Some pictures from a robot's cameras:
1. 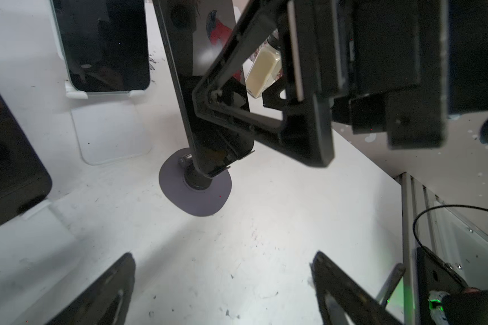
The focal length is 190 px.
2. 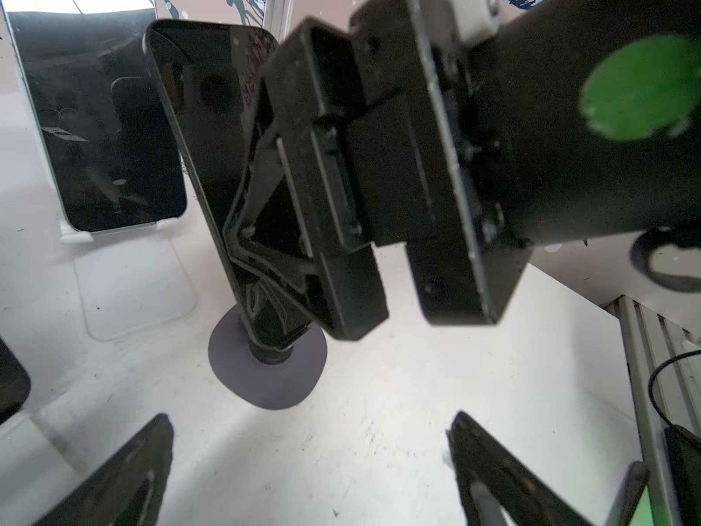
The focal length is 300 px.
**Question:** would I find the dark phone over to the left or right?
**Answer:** left

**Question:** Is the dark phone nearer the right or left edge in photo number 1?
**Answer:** left

